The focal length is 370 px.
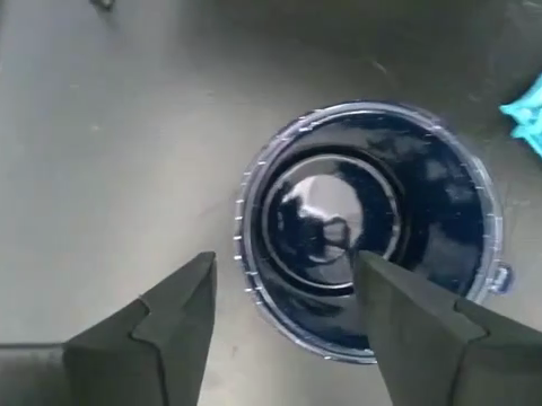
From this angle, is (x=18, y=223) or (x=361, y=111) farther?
(x=18, y=223)

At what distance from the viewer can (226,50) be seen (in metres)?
0.231

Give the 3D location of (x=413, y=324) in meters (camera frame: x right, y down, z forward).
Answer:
(0.029, 0.025, 0.075)

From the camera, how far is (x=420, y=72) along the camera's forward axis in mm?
230

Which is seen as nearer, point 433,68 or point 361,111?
point 361,111

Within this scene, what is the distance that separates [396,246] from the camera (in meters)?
0.208

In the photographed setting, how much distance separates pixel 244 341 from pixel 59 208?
0.489ft

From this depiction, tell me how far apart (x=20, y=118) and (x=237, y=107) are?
0.471ft

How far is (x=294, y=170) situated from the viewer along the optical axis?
206 mm

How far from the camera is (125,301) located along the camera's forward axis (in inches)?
9.18

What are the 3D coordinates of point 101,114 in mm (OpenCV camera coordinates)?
(-110, -57, 231)

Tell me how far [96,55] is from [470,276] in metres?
0.243

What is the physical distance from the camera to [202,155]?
0.760 feet

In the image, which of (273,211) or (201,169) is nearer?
(273,211)

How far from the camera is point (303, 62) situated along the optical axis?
9.08 inches

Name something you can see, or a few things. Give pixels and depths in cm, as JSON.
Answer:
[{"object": "navy mug", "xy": [369, 243], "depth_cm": 21.1}]

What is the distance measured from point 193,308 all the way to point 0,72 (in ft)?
0.817

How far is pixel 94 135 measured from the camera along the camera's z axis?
23.1cm
